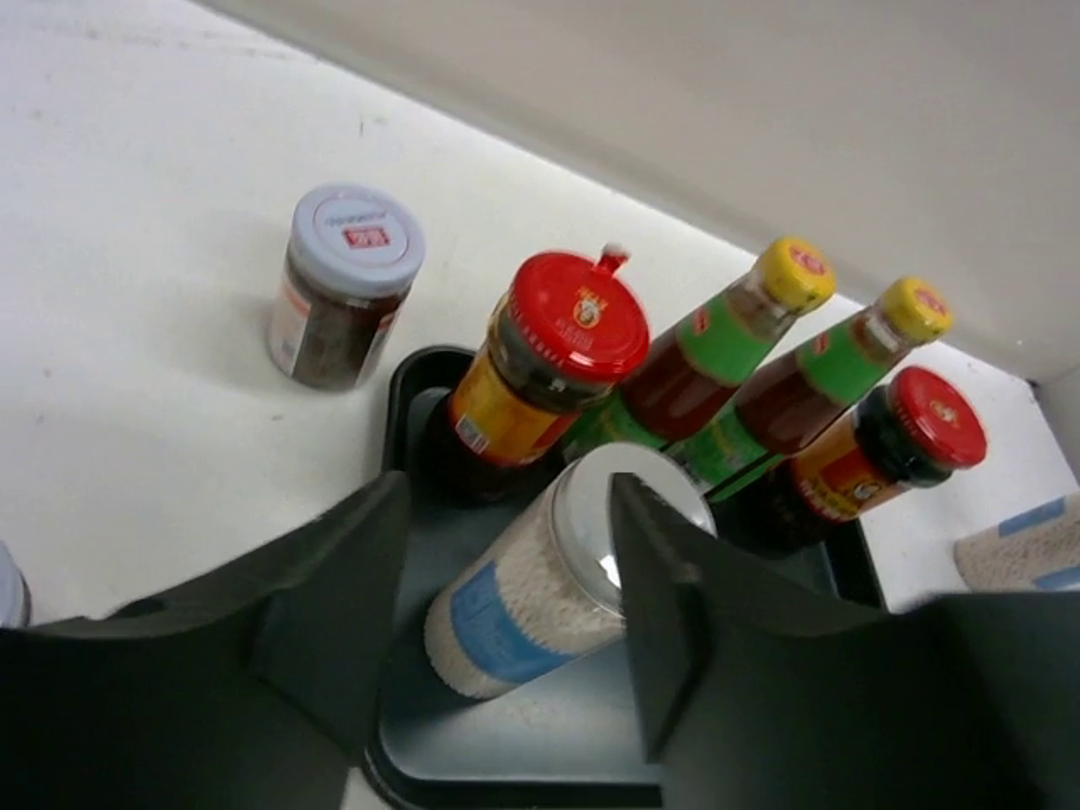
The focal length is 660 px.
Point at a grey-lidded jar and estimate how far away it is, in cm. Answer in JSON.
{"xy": [343, 284], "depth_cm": 29.2}
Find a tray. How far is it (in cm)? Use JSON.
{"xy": [507, 743], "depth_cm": 30.6}
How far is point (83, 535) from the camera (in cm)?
27.6
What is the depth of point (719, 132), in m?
0.588
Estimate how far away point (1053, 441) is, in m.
0.727
